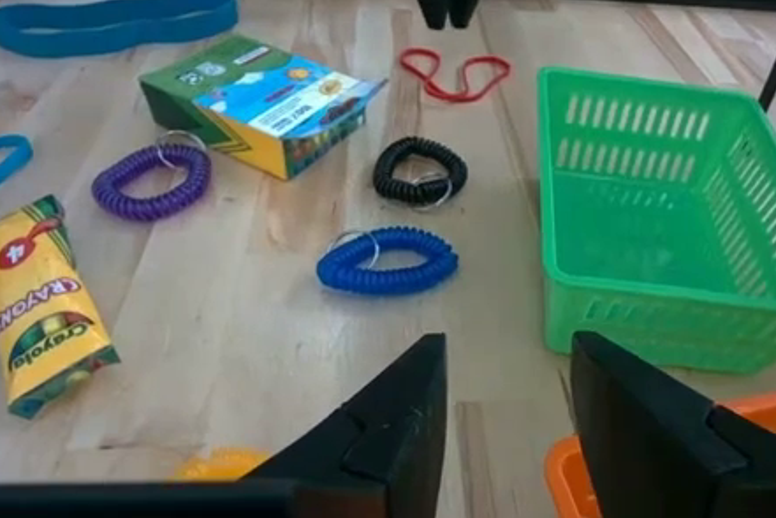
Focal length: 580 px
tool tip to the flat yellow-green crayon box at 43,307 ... 18.4cm
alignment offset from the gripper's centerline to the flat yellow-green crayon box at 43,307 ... left 16.0cm, down 2.7cm
